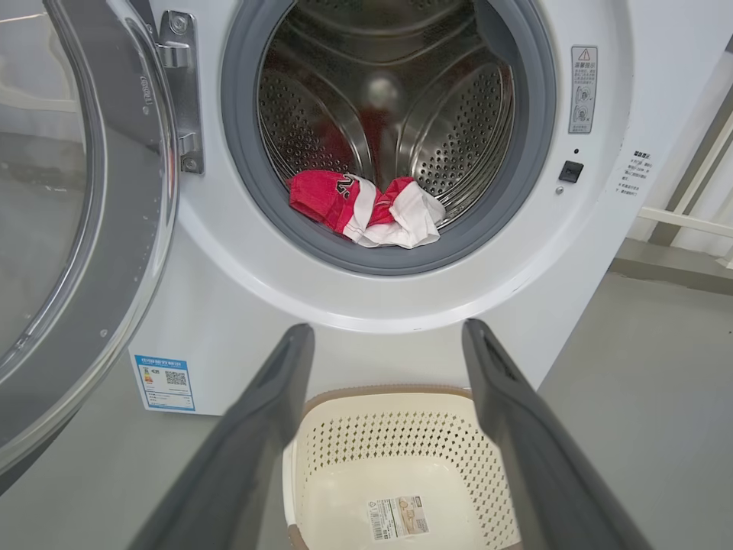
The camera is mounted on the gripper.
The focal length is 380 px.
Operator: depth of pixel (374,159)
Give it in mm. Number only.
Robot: 660
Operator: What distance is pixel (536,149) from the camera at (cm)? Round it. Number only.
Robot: 35
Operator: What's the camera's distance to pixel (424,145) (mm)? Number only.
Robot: 641
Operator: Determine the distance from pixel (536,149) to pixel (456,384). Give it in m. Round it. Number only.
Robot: 0.33
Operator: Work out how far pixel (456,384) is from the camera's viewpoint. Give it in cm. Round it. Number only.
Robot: 52
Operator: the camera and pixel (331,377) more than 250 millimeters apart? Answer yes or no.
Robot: yes
